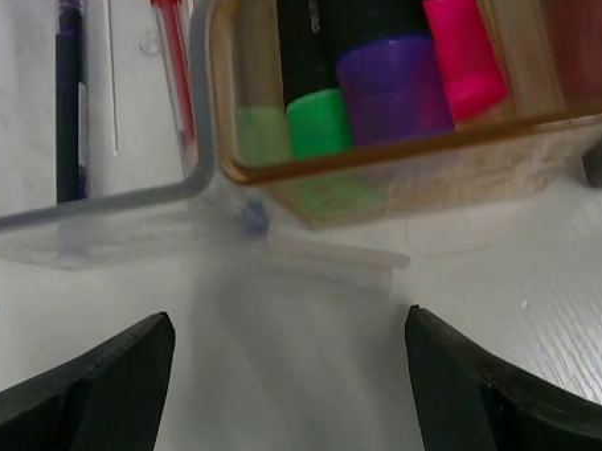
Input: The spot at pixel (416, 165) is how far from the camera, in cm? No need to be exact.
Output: 10
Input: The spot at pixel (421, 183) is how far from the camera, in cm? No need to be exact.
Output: 12
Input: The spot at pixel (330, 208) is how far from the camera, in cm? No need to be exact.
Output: 13
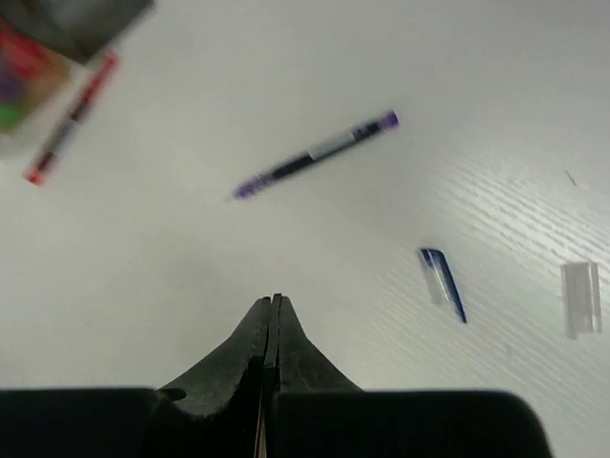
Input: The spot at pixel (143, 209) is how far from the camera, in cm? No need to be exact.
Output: 32
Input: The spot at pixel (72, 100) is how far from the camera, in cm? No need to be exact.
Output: 34
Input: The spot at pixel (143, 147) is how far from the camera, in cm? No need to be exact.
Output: 32
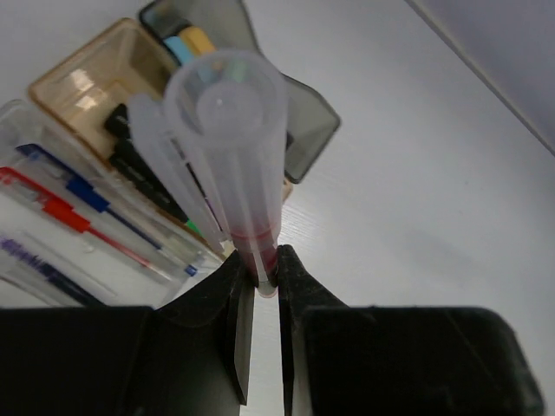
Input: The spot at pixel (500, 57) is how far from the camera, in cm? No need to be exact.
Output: 56
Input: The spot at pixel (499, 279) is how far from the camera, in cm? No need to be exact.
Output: 54
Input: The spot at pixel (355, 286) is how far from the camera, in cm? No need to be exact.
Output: 38
